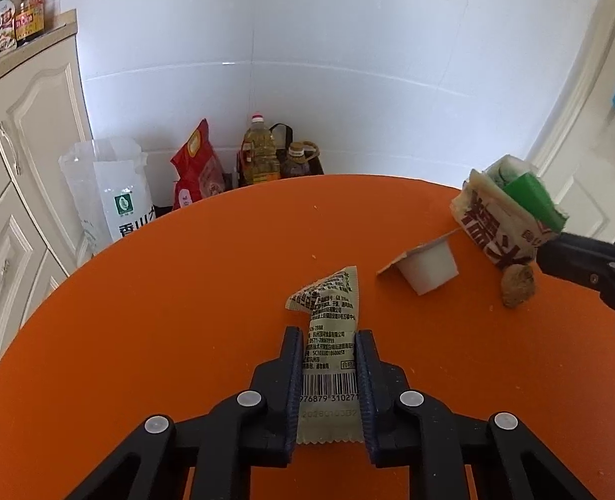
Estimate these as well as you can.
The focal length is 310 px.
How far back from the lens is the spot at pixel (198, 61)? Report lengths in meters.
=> 0.575
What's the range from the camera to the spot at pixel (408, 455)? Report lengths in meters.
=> 0.063
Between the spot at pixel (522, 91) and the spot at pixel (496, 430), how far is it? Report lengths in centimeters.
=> 99.5
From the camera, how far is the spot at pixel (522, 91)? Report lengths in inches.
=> 27.1
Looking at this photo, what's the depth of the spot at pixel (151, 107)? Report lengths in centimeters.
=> 63.3
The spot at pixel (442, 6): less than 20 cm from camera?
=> no
